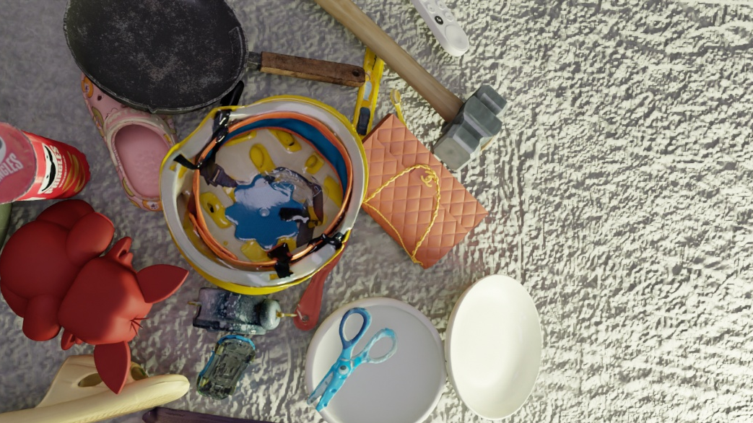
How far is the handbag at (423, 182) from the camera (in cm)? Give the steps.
Opposite edges: (364, 138), (461, 240)
True size parallel to the image plane ≈ 17.5 cm
Size in pixels = sqrt((461 - 364)^2 + (240 - 138)^2) = 141 px
Focal length ≈ 660 px
Depth = focal length * true size / size in pixels = 660 * 17.5 / 141 = 81.9 cm
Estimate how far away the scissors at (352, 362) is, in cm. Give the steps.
Opposite edges: (371, 317), (307, 402)
True size parallel to the image plane ≈ 12.6 cm
Size in pixels = sqrt((371 - 307)^2 + (402 - 317)^2) = 106 px
Depth = focal length * true size / size in pixels = 660 * 12.6 / 106 = 78.5 cm
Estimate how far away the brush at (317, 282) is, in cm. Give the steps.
Opposite edges: (345, 242), (311, 329)
True size parallel to the image plane ≈ 11.7 cm
Size in pixels = sqrt((345 - 311)^2 + (329 - 242)^2) = 93 px
Depth = focal length * true size / size in pixels = 660 * 11.7 / 93 = 83.0 cm
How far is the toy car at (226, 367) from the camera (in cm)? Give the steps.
Opposite edges: (243, 336), (209, 397)
True size parallel to the image plane ≈ 8.6 cm
Size in pixels = sqrt((243 - 209)^2 + (397 - 336)^2) = 70 px
Depth = focal length * true size / size in pixels = 660 * 8.6 / 70 = 81.1 cm
